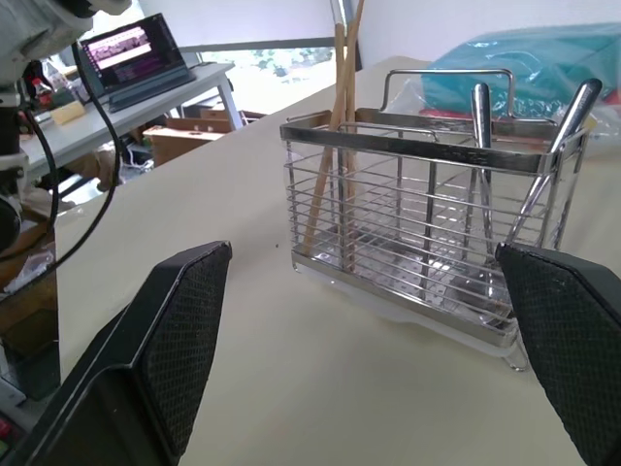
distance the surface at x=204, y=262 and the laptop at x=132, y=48 ~1.526 meters
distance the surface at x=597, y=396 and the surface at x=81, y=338 ~0.454 meters
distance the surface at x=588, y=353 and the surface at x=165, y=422 ~0.074 meters
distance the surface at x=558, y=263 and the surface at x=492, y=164 ~0.138 meters
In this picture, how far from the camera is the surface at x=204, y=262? About 0.084 meters from the camera.
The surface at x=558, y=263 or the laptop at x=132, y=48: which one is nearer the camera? The surface at x=558, y=263 is nearer.
